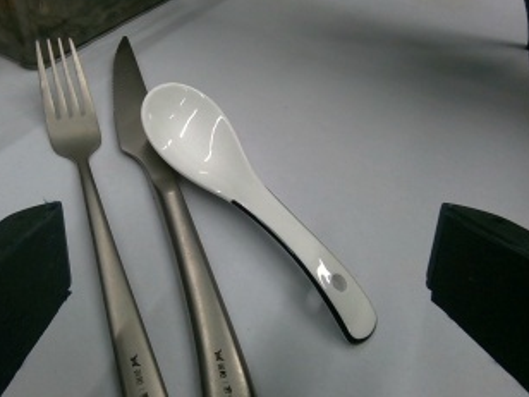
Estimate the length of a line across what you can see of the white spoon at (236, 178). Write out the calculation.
Actual size ≈ 13.2 cm
Endpoints: (150, 91), (374, 316)
Apparent size = √((374 - 150)² + (316 - 91)²) = 317 px
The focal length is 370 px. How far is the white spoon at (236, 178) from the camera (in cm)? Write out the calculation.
Distance = focal length · actual size / apparent size = 370 · 13.2 / 317 = 15.4 cm
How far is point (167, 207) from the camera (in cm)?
15.5
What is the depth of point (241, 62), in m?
0.244
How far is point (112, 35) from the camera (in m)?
0.244
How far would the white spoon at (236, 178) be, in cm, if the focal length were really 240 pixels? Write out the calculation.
Distance = focal length · actual size / apparent size = 240 · 13.2 / 317 = 10.0 cm
